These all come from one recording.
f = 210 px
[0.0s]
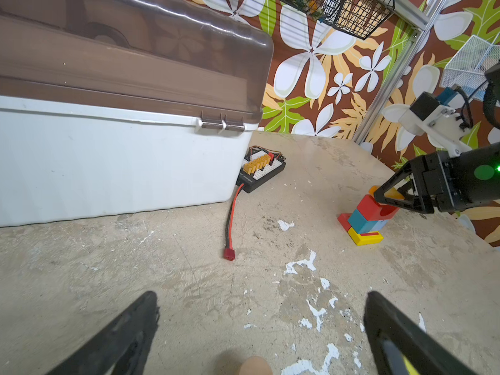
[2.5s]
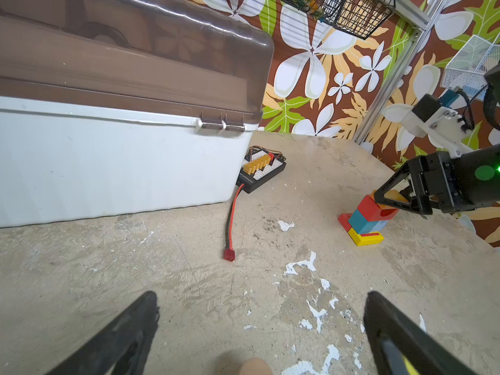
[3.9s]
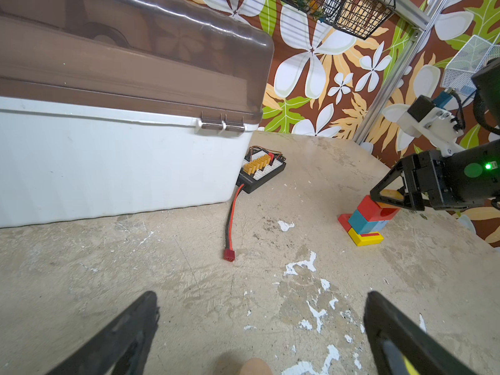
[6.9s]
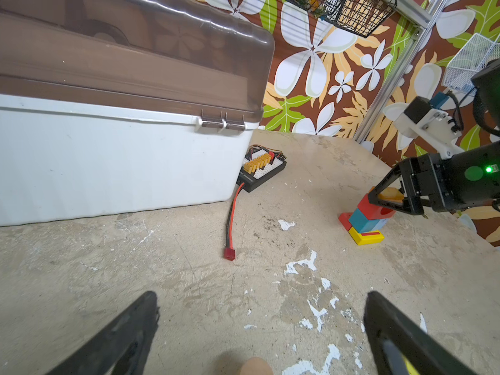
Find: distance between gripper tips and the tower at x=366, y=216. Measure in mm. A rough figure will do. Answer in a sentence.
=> It's 305 mm.
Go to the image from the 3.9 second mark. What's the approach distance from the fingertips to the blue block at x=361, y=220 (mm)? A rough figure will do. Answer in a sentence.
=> That'd be 228 mm.
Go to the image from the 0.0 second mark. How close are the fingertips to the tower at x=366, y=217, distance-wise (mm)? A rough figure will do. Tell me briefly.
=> 304 mm, roughly.
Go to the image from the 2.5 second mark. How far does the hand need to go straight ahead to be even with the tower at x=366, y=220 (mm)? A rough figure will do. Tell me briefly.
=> Something like 220 mm.
